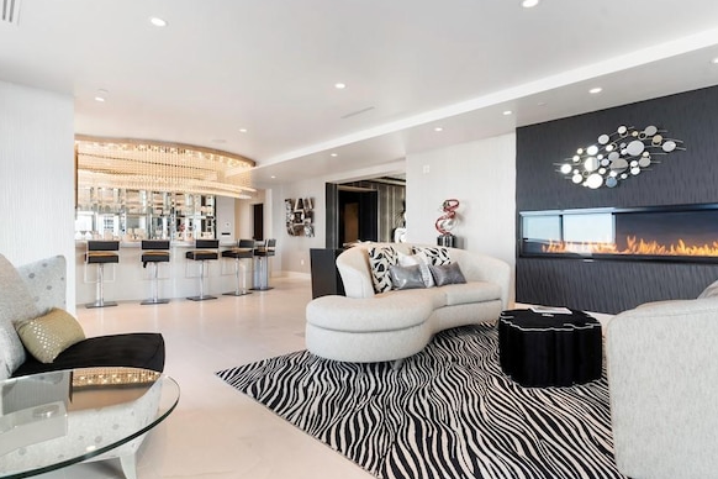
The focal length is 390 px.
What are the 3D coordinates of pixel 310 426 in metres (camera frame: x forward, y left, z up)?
(2.05, 0.26, -1.00)

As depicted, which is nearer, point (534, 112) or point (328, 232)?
point (534, 112)

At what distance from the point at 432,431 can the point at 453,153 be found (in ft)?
16.4

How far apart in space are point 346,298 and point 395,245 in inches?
53.1

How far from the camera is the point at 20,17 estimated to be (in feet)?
9.56

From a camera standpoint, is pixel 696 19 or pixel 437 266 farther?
pixel 437 266

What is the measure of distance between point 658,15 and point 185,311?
19.1 feet

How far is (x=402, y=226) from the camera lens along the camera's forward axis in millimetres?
10909

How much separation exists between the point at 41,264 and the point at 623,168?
5377 mm

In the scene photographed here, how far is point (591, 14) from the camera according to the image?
2.84 m

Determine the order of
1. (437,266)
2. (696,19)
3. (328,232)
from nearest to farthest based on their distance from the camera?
(696,19) → (437,266) → (328,232)

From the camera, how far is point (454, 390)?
2.52 meters

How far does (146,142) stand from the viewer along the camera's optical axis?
6.69 m

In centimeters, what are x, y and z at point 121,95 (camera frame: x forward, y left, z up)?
(452, 276, 167)

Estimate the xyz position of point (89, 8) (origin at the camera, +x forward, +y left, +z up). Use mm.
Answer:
(2783, 1924, 1650)

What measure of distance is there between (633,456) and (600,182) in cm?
393

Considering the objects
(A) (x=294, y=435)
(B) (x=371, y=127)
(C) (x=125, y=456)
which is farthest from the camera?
(B) (x=371, y=127)

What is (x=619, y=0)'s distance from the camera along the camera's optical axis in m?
2.68

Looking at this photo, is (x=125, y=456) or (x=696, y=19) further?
(x=696, y=19)

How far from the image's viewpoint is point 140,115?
5.28 metres

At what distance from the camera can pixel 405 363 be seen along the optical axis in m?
3.05

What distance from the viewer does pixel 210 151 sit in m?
7.29

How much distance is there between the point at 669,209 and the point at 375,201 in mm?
6954
